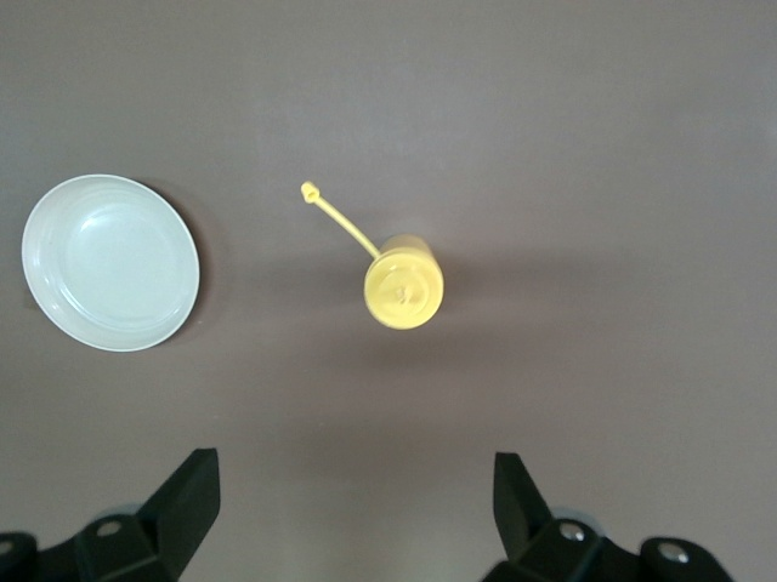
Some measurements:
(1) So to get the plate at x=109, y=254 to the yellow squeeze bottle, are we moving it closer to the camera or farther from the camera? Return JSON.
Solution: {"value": "closer"}
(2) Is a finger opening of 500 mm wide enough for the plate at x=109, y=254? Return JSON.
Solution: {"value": true}
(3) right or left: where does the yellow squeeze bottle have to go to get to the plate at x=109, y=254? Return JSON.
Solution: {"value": "left"}
